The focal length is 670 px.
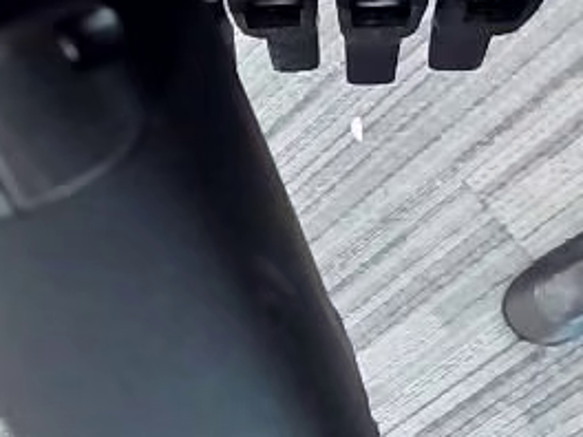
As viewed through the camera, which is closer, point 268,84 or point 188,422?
point 188,422

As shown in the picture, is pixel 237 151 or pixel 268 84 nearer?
pixel 237 151

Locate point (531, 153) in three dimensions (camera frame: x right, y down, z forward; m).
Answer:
(0.200, -0.055, 0.560)

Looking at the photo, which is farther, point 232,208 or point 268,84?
point 268,84

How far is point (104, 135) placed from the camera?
0.153ft

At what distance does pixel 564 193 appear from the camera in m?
0.55

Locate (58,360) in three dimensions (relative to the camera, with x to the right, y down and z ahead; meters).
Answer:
(-0.018, 0.011, 0.051)

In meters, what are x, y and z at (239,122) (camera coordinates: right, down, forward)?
(-0.004, -0.008, 0.056)

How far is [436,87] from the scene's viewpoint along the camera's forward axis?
581 millimetres

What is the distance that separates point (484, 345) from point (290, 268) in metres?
0.54

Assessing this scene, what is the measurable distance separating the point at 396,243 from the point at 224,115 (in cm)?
54.1

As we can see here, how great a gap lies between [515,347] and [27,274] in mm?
562

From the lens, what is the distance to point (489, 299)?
56.5cm

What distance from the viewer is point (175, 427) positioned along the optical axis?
5.4 cm

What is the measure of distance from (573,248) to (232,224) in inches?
21.12

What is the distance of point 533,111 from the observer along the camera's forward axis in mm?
560

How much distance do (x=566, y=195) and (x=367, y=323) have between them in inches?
7.80

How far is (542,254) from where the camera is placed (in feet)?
1.82

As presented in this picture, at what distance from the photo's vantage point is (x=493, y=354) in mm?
564

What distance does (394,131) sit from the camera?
589mm

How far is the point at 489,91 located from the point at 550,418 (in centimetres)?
27.9
